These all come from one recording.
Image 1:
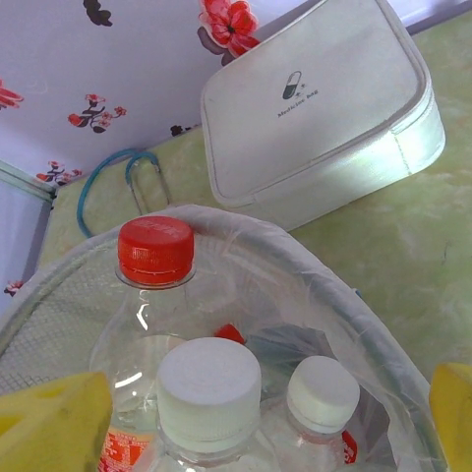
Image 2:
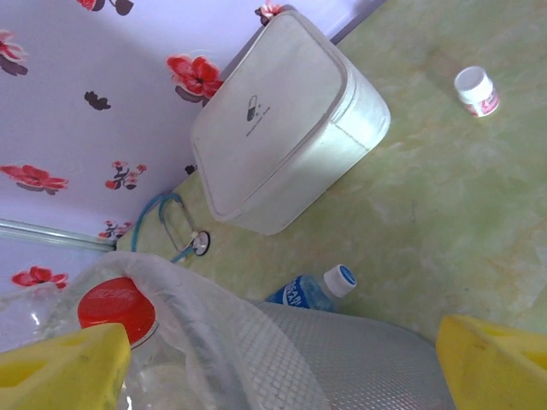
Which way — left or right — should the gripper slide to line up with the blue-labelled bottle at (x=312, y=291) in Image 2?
right
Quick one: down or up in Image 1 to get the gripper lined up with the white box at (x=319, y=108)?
up
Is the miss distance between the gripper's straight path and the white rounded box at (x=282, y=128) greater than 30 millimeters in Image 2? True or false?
false
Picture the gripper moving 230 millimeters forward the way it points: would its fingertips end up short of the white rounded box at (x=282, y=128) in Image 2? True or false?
true
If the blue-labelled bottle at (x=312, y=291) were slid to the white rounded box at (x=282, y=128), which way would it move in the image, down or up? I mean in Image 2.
up
